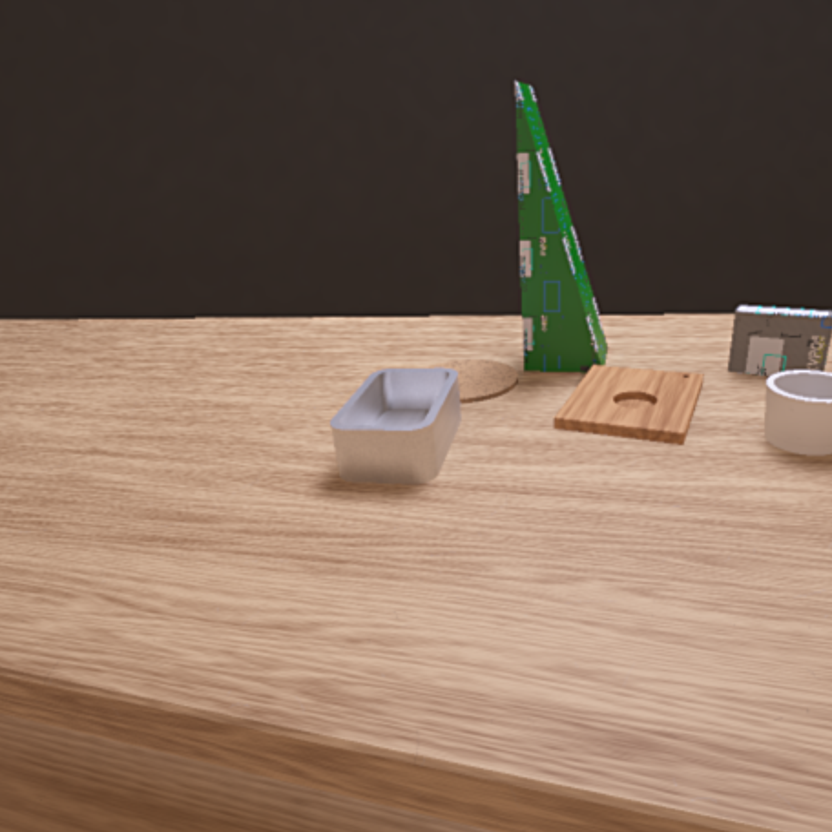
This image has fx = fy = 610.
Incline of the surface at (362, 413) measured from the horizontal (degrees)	89
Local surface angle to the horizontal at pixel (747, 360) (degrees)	90
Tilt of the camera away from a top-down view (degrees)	66
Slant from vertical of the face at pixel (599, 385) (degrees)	90
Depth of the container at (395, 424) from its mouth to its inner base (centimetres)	2.9
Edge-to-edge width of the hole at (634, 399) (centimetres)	2.9
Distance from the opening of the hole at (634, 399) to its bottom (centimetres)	0.6
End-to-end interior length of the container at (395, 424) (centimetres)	8.7
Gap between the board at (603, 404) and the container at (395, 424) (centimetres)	6.3
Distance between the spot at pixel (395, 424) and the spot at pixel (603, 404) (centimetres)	14.0
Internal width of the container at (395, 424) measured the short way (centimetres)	5.1
